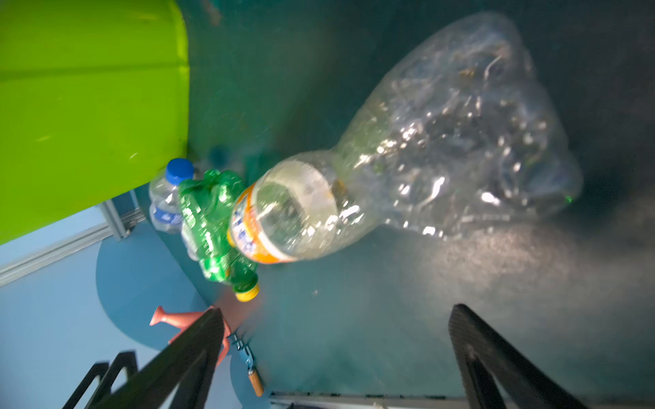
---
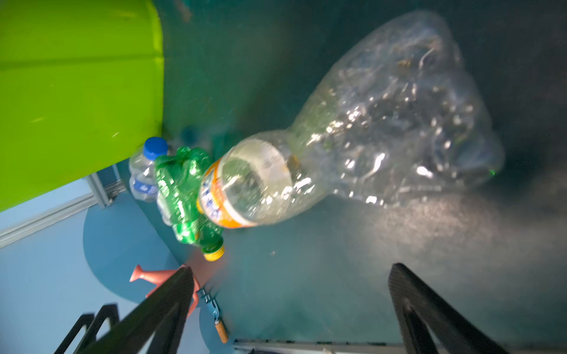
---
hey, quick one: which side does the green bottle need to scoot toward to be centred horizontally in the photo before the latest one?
Right.

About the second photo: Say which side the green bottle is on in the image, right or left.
Left.

